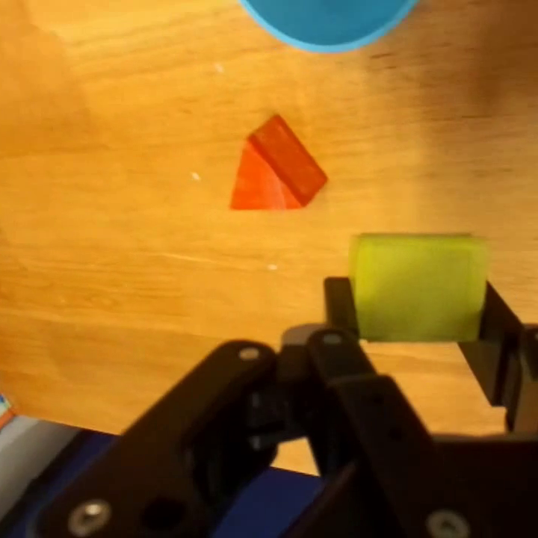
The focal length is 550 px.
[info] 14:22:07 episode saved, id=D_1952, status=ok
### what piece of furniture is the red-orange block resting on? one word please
table

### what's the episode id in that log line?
it's D_1952

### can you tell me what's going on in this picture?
a black robot gripper is holding a yellow-green block over a wooden table, with a red-orange block and part of a blue round object nearby.

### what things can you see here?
a black gripper, a yellow-green block, a red-orange block, a blue round container and a wooden table.

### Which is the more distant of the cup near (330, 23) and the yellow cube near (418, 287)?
The cup

